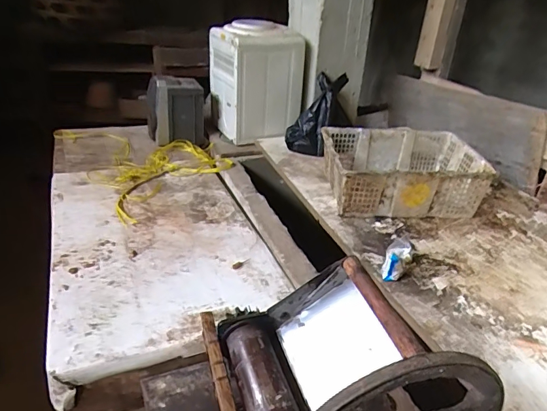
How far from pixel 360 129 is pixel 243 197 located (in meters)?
0.475

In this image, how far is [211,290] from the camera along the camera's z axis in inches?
39.01

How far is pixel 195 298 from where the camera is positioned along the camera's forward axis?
38.09 inches

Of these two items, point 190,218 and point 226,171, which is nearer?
point 190,218

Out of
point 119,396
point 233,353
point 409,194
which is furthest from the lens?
point 409,194

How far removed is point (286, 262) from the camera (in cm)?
111.2

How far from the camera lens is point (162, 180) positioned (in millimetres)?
1473

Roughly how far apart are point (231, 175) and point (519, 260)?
0.950 metres

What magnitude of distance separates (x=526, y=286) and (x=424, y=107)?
106.1cm

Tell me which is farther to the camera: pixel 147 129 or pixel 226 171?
pixel 147 129

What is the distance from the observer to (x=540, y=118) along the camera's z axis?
1392mm

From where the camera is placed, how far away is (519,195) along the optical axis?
1.464m

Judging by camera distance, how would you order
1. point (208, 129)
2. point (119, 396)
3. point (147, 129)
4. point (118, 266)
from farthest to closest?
point (208, 129) → point (147, 129) → point (118, 266) → point (119, 396)

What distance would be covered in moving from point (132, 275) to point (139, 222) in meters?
0.245

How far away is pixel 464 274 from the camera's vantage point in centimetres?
105.7

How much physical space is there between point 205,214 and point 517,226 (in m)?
0.966

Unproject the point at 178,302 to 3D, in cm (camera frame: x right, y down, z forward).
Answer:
(-21.7, 22.3, 95.8)

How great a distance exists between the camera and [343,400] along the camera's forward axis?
1.208 feet

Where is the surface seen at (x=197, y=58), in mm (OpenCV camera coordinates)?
(-491, -946, 2689)

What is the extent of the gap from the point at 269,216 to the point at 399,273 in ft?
1.457

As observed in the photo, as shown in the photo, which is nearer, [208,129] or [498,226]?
[498,226]

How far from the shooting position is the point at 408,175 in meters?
1.194

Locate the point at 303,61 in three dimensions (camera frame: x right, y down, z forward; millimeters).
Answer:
(123, -582, 1693)
